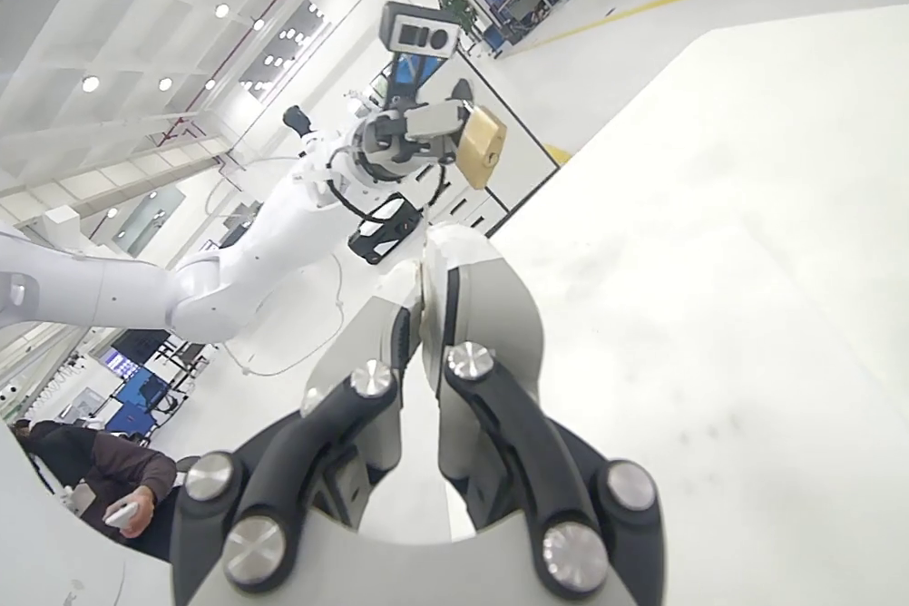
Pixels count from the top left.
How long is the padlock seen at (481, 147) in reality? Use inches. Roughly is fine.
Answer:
2 inches.
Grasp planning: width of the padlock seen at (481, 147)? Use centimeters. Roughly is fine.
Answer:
3 centimeters.
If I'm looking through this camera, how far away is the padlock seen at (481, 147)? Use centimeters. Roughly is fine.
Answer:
27 centimeters.
